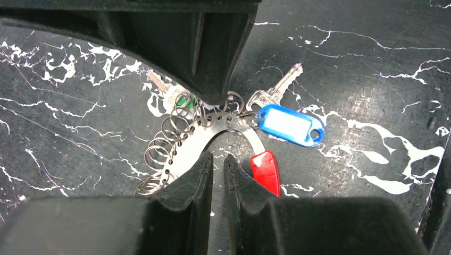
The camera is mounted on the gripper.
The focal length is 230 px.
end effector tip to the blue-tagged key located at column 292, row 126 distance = 0.06 metres
